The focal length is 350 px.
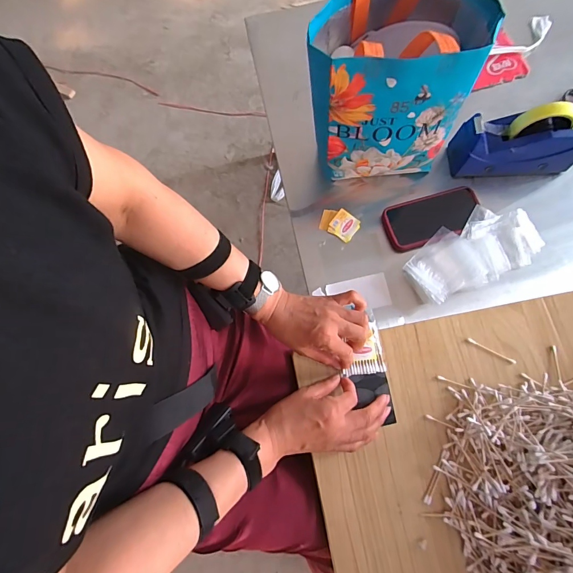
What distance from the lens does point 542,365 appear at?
20.16 inches

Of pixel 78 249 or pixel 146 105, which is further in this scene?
pixel 146 105

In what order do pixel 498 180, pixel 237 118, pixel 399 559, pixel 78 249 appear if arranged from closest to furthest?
pixel 78 249, pixel 399 559, pixel 498 180, pixel 237 118

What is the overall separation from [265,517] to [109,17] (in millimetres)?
1928

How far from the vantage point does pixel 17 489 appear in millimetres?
188

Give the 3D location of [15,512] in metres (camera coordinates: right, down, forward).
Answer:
(-0.146, 0.122, 0.189)

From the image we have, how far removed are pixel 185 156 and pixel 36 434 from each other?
1226 millimetres

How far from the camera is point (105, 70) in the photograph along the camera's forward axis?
1.371 m

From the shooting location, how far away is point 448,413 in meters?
0.494

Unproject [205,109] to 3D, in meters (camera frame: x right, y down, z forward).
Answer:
(-0.299, -0.656, 1.298)

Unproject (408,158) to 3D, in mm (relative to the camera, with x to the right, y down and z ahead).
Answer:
(209, -221, 602)

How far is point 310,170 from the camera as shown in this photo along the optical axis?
692 mm

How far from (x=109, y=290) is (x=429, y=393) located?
1.461ft

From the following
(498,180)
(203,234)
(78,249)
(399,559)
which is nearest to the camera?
(78,249)

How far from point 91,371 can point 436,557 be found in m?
0.492

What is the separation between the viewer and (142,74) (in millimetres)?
1378

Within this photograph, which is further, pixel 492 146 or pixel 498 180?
pixel 498 180

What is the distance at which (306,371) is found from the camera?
0.518 m

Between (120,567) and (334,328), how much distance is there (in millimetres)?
308

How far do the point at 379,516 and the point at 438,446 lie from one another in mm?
122

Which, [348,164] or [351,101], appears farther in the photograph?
[348,164]

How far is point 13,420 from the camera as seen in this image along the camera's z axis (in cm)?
18.2

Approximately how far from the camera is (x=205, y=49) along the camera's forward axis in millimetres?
1391
